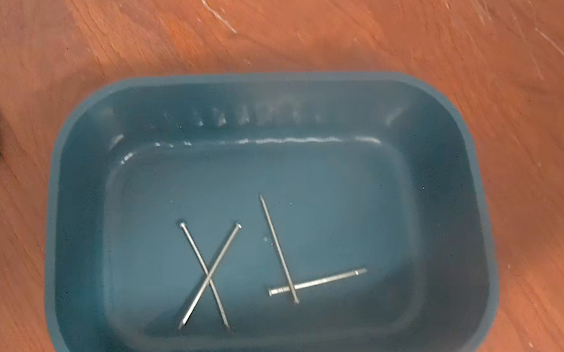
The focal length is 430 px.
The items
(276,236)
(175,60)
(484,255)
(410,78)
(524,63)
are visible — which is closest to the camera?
(484,255)

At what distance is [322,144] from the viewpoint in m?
0.322

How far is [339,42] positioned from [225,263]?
186 millimetres

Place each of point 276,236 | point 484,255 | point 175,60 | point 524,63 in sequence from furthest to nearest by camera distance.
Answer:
point 524,63 → point 175,60 → point 276,236 → point 484,255

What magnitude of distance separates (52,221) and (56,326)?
51 millimetres

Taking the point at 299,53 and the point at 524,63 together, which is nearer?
the point at 299,53

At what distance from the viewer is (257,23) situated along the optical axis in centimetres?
34.3

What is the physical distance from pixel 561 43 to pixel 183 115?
1.041ft

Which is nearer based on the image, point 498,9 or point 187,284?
point 187,284

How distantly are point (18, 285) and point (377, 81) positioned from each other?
0.869 ft

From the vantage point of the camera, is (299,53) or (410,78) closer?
(410,78)

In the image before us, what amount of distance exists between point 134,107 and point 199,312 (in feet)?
0.433

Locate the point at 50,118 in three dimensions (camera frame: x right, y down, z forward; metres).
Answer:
(-0.170, -0.039, 0.303)

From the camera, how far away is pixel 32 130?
29.9 centimetres

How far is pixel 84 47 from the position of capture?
0.321m

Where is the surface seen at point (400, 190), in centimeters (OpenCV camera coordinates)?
(8.6, 1.1, 32.1)

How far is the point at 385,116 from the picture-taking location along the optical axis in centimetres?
31.2

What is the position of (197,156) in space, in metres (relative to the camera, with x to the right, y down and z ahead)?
(-0.063, -0.012, 0.308)

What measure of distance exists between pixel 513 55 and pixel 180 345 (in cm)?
33.4

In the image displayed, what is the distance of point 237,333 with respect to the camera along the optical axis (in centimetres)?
28.1

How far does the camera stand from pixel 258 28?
0.342 meters

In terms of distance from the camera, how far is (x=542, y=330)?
0.311 m

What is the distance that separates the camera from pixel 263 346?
279mm
